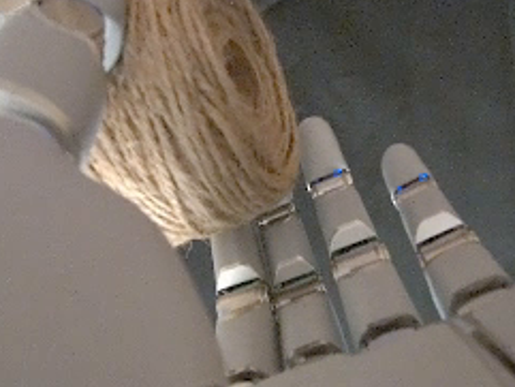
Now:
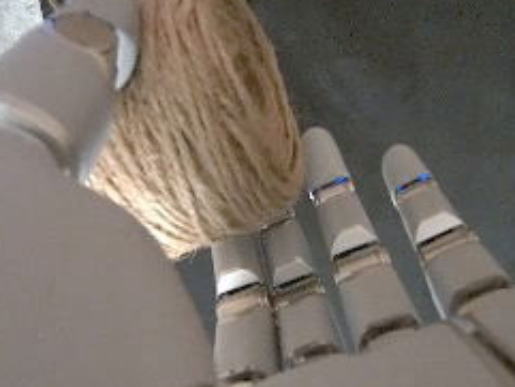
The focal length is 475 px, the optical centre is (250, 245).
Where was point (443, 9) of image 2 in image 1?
[434, 29]
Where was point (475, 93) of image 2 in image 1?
[467, 106]
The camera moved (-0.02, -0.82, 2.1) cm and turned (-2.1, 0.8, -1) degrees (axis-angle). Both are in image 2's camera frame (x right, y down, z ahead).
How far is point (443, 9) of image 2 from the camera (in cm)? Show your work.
In image 1: (434, 29)
Lens distortion: small, but non-square pixels can throw off triangulation
Estimated depth ≈ 40.0 cm
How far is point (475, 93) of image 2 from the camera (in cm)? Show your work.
In image 1: (467, 106)
Lens distortion: small, but non-square pixels can throw off triangulation
Estimated depth ≈ 39.9 cm
